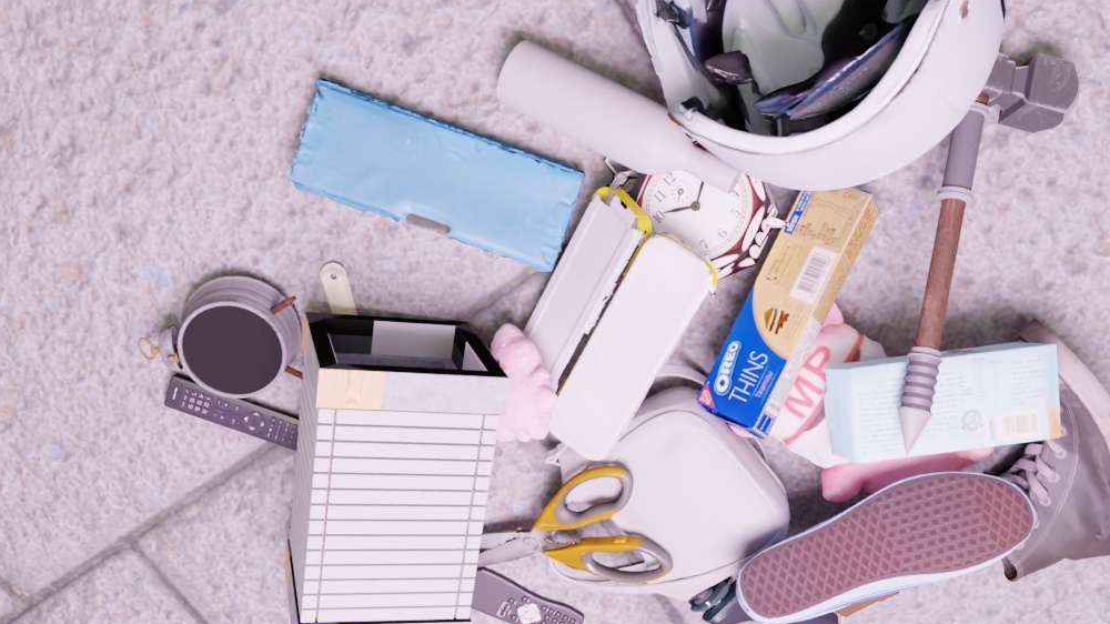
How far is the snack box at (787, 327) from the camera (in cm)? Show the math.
Edges: (849, 188), (731, 425)
Actual size: about 21.1 cm
Apparent size = sqrt((849 - 731)^2 + (425 - 188)^2) = 265 px
Focal length: about 1020 px
Depth = focal length * actual size / apparent size = 1020 * 21.1 / 265 = 81.2 cm
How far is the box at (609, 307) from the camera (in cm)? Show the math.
Edges: (671, 237), (550, 434)
Actual size: about 18.7 cm
Apparent size = sqrt((671 - 550)^2 + (434 - 237)^2) = 231 px
Depth = focal length * actual size / apparent size = 1020 * 18.7 / 231 = 82.6 cm
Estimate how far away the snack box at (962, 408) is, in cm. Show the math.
Edges: (824, 416), (1059, 388)
Actual size: about 18.6 cm
Apparent size = sqrt((1059 - 824)^2 + (416 - 388)^2) = 237 px
Depth = focal length * actual size / apparent size = 1020 * 18.6 / 237 = 80.1 cm
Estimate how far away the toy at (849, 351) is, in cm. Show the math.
Edges: (827, 315), (986, 459)
Actual size: about 18.3 cm
Apparent size = sqrt((986 - 827)^2 + (459 - 315)^2) = 215 px
Depth = focal length * actual size / apparent size = 1020 * 18.3 / 215 = 86.8 cm
